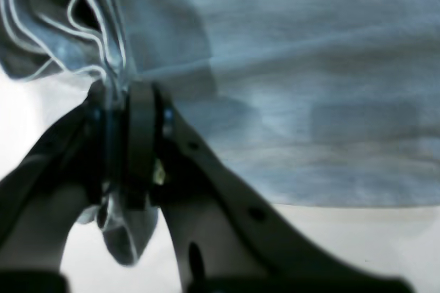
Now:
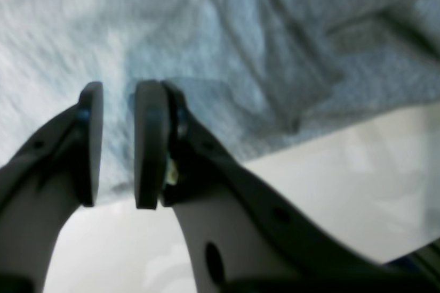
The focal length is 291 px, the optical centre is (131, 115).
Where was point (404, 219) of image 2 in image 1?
out of view
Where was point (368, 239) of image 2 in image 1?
out of view
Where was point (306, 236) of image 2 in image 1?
on the gripper
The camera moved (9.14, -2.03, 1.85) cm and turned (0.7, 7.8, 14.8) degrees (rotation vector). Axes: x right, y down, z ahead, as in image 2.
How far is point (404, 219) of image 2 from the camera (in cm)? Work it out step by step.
In image 1: out of view, so can't triangulate
Estimated depth ≈ 18.6 cm
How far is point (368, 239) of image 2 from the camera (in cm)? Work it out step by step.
In image 1: out of view, so can't triangulate
Estimated depth ≈ 19.3 cm
